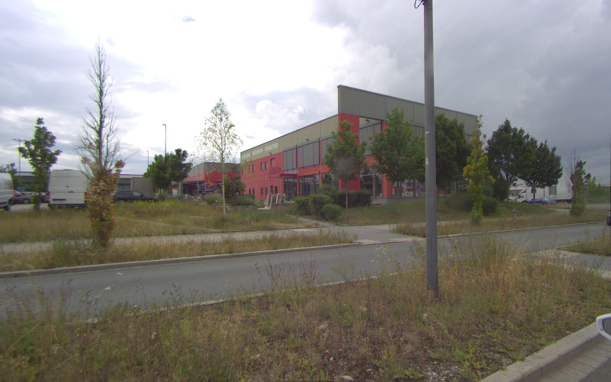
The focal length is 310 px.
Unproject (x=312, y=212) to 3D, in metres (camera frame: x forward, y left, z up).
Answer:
(20.80, -0.34, -1.20)

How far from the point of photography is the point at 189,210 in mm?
22986

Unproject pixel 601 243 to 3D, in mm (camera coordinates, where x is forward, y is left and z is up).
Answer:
(8651, -8103, -1333)

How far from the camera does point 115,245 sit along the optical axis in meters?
9.16

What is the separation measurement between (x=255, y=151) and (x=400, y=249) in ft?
191

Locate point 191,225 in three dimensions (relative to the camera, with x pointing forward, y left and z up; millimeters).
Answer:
(14279, 5298, -1429)

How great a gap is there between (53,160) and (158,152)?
29.7 m

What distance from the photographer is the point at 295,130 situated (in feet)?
166

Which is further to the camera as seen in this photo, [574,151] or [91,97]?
[574,151]

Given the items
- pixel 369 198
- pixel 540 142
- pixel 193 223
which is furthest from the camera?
pixel 540 142

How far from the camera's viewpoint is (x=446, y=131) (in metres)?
25.9

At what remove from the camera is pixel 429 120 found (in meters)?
4.13

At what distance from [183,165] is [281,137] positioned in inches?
1007

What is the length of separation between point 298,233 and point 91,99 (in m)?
7.86

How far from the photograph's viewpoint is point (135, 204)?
20497 mm

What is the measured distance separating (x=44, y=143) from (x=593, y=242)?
2364cm

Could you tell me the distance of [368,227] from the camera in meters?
16.3

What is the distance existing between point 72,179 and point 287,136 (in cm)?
3668

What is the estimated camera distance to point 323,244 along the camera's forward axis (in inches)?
407

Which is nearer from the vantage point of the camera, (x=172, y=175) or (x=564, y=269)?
(x=564, y=269)

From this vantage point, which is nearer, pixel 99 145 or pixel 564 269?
pixel 564 269

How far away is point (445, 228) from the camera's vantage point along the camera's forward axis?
586 inches

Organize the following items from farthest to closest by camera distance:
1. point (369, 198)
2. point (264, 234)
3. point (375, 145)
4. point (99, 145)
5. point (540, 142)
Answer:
point (540, 142), point (369, 198), point (375, 145), point (264, 234), point (99, 145)
